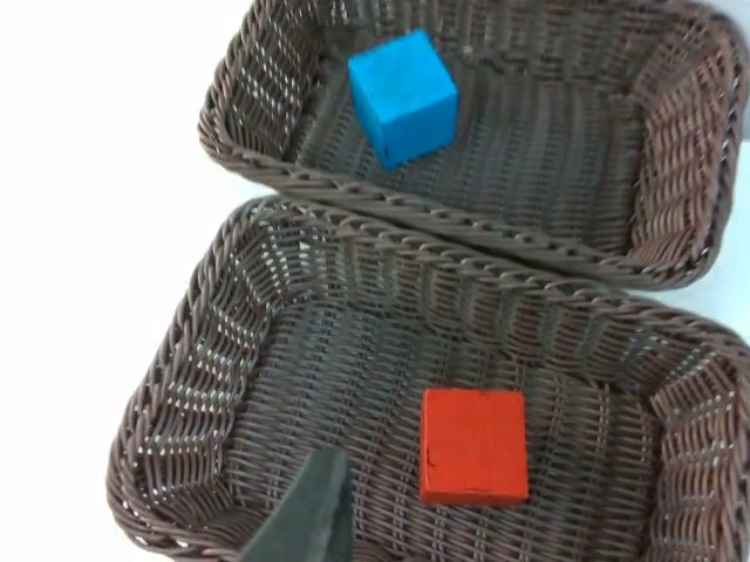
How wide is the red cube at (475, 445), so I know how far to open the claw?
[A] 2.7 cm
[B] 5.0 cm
B
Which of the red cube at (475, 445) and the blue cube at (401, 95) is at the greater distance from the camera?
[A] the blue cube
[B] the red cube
A
